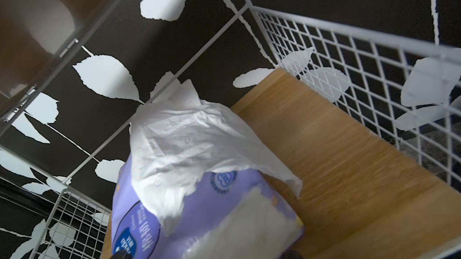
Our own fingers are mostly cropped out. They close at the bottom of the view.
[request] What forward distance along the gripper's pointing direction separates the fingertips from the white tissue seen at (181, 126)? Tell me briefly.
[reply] 6.4cm more.
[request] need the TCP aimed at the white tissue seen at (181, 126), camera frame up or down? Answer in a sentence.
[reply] Move up in the image.
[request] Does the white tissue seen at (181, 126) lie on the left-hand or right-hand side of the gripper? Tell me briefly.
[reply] Confirmed: left.
